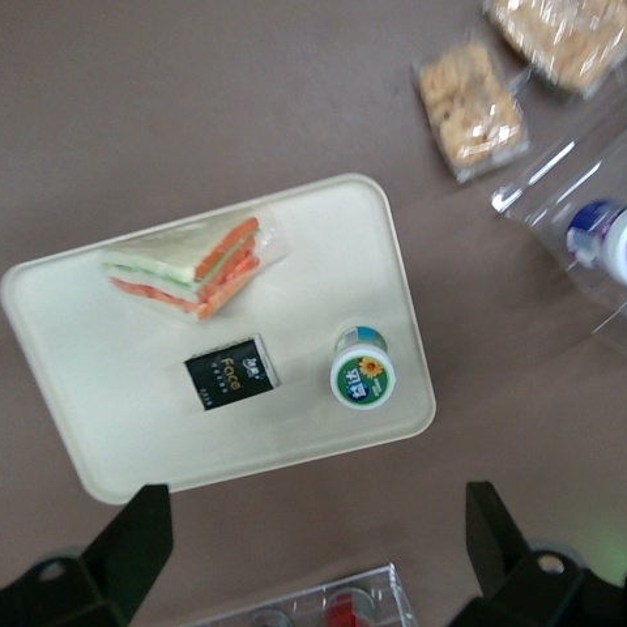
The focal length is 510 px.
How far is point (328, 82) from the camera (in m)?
0.44
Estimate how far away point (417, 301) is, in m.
0.49
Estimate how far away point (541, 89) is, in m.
0.44
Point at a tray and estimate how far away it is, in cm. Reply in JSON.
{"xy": [62, 327], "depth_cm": 49.7}
